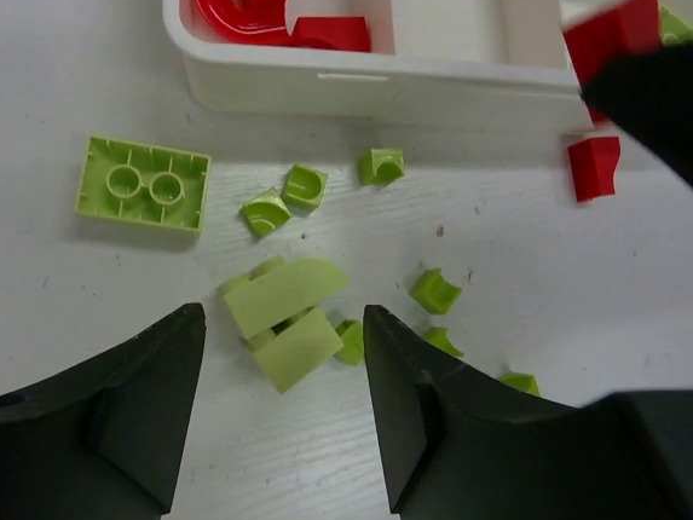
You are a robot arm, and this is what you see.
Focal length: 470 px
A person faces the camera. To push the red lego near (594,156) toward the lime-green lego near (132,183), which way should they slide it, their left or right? Right.
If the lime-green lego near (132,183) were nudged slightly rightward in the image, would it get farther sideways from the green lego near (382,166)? No.
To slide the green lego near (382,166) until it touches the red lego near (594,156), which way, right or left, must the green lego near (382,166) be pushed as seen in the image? Right.
